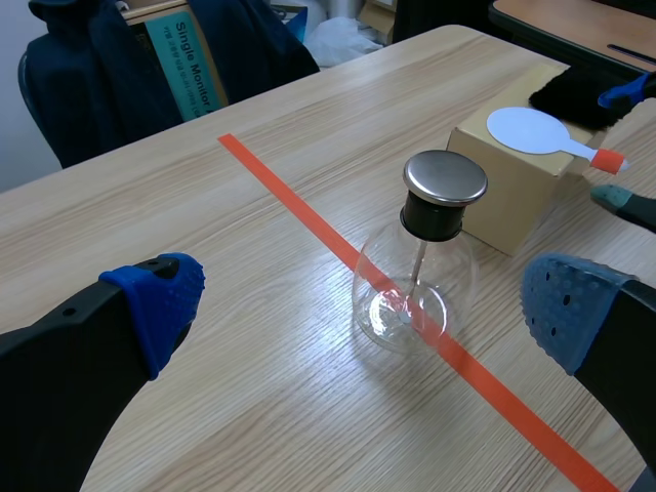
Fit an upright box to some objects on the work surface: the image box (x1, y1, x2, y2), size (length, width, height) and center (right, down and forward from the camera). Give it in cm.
- clear glass bottle: [353, 151, 487, 354], [8.4, 6.1, 15.4], [6.3, 1.9, 28.4] cm

